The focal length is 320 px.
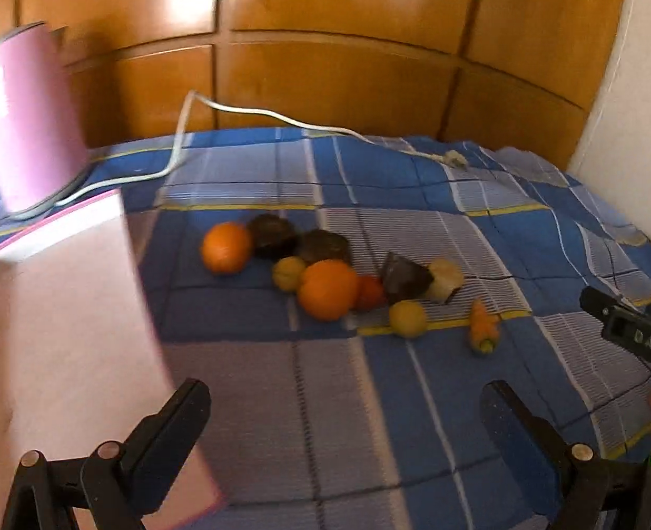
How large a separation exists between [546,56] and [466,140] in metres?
0.256

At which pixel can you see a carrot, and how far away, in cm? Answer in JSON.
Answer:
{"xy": [482, 326], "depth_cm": 21.2}

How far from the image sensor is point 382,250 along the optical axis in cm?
28.9

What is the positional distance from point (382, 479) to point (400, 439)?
1.08 inches

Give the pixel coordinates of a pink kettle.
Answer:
(26, 118)

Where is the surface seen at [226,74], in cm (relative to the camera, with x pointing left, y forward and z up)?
(15.0, 41.0, 28.6)

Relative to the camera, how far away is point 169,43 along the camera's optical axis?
35.5 cm

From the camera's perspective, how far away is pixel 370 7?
360 millimetres

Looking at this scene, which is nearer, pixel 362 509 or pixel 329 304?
pixel 362 509

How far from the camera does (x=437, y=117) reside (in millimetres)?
503

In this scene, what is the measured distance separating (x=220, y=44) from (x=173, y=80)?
0.089m

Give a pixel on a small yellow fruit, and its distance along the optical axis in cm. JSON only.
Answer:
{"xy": [406, 318], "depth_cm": 21.1}

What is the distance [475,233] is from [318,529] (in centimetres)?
31.6

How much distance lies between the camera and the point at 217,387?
17.5 cm

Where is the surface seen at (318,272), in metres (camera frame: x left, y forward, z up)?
(0.005, 0.211, -0.005)

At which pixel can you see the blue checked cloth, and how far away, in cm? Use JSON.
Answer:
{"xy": [347, 445], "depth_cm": 15.7}

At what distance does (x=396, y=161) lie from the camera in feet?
1.271

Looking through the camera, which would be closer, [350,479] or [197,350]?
[350,479]

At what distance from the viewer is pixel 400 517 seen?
4.95 inches

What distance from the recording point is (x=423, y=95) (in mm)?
470

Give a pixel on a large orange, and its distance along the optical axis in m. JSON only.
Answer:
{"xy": [328, 288], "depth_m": 0.207}

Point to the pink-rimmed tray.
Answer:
(51, 329)
